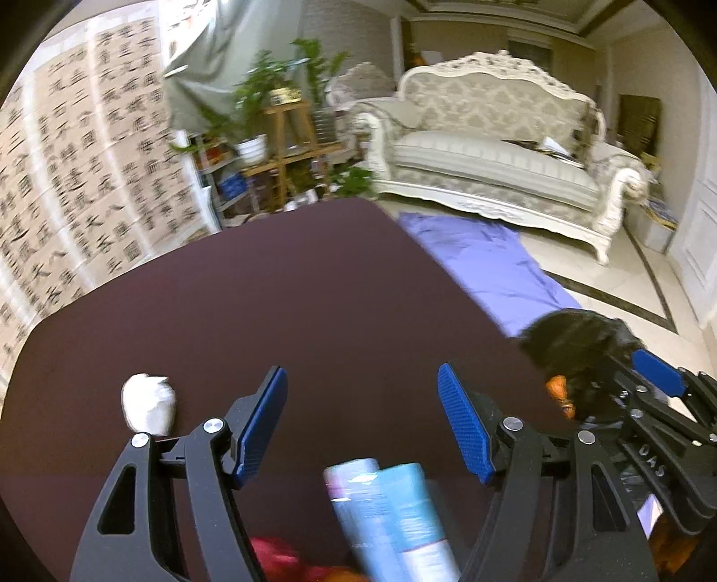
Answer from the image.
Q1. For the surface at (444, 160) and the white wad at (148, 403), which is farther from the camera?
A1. Of the surface at (444, 160) and the white wad at (148, 403), the one with the larger depth is the surface at (444, 160).

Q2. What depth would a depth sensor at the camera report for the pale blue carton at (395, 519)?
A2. In this image, the depth of the pale blue carton at (395, 519) is roughly 10.8 cm.

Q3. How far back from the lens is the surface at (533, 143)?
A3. The estimated depth of the surface at (533, 143) from the camera is 137.6 cm.

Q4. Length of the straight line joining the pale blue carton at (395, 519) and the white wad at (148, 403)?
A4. Between the pale blue carton at (395, 519) and the white wad at (148, 403), the distance is 16.6 cm.

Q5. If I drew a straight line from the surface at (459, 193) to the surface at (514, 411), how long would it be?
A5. The real-world distance between the surface at (459, 193) and the surface at (514, 411) is approximately 154.9 cm.

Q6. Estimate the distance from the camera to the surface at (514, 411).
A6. The image puts the surface at (514, 411) at a depth of 14.9 cm.

